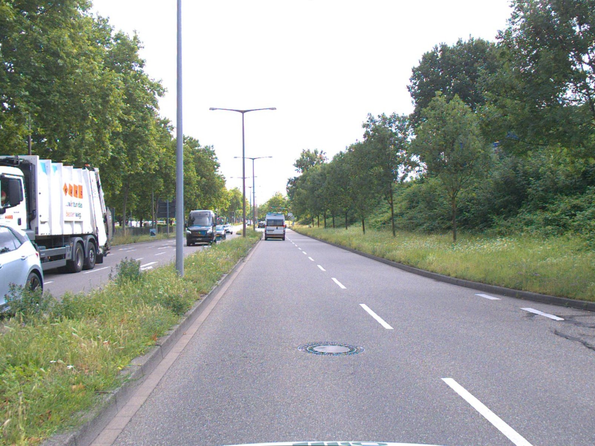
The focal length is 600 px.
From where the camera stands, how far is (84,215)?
20.9 meters

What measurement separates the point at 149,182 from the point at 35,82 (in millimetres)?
36208

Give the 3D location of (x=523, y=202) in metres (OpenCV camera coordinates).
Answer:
(11.51, -1.00, 30.39)

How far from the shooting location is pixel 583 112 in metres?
14.7

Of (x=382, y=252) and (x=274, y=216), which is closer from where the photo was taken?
(x=382, y=252)

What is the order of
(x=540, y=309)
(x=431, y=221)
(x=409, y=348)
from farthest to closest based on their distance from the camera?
(x=431, y=221) > (x=540, y=309) > (x=409, y=348)

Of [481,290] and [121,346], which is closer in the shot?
[121,346]

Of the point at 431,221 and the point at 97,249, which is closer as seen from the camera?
the point at 97,249

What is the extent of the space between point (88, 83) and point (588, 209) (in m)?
22.4

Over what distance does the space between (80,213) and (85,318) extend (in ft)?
46.3

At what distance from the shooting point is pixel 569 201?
1007 inches

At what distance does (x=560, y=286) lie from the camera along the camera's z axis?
43.3 feet

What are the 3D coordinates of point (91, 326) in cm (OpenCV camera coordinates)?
(-225, 107, 661)

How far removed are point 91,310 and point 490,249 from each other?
1870cm

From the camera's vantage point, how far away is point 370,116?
45.9 meters

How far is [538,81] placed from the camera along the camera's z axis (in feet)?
51.7

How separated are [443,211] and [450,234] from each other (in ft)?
23.7

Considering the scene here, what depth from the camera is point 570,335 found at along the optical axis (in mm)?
8820

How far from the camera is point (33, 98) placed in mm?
27074

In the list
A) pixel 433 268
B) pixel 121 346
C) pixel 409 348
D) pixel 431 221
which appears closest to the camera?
pixel 121 346

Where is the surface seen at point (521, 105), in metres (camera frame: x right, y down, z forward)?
(5.93, -2.96, 15.74)

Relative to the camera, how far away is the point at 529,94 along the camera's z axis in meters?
15.9

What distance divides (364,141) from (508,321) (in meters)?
37.6
